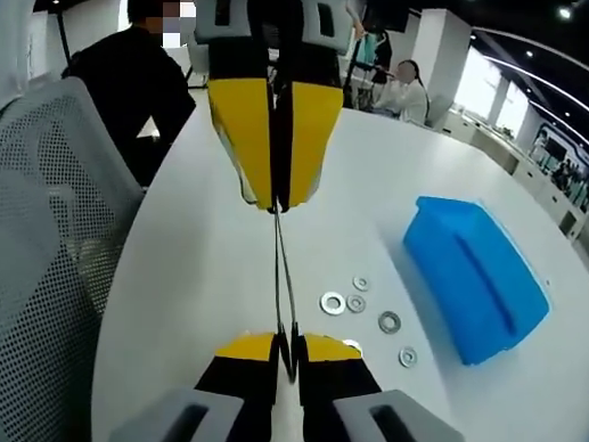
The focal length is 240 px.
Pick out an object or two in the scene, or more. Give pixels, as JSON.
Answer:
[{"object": "blue container", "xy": [476, 278]}, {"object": "mesh office chair", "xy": [27, 291]}]

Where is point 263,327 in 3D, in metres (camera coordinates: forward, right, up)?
(0.148, -0.020, -0.071)

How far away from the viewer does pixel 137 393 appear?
0.091 m

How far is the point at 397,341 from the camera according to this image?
0.500ft

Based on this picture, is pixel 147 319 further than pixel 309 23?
Yes

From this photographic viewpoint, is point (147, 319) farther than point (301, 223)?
No

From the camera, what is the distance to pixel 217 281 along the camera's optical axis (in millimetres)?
168

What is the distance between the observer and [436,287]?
18.8 cm

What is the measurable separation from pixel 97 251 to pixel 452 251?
31.9 cm

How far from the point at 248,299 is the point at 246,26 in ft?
0.530

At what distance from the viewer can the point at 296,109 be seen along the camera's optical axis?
7.9 cm

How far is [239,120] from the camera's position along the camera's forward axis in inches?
2.84

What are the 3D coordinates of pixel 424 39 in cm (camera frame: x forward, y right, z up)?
(278.4, 222.9, 311.9)

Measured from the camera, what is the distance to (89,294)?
0.140 meters

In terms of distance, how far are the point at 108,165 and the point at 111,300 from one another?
138 millimetres

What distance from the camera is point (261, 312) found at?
15.6 cm

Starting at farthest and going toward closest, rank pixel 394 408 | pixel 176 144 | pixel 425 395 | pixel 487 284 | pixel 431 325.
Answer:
pixel 176 144 → pixel 487 284 → pixel 431 325 → pixel 425 395 → pixel 394 408
